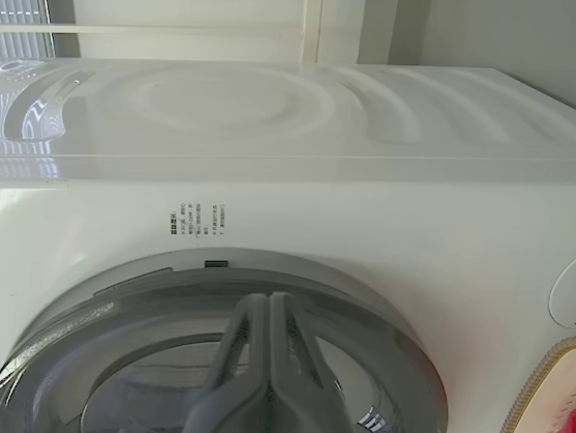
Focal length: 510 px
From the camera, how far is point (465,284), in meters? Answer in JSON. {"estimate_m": 0.460}
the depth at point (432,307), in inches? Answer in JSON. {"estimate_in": 18.5}
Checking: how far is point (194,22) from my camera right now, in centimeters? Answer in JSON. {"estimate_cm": 103.0}
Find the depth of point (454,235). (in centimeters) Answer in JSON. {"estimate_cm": 42.6}
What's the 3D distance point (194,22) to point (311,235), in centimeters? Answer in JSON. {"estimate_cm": 77.4}
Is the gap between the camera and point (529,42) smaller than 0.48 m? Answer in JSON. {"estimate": false}
